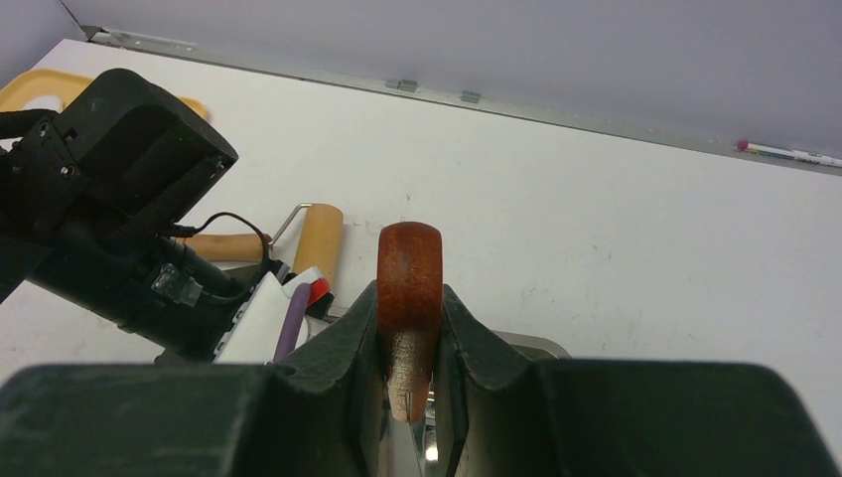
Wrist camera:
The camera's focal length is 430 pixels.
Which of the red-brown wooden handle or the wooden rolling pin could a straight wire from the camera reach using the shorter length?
the red-brown wooden handle
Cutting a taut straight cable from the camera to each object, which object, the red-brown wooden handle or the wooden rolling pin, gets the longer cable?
the wooden rolling pin
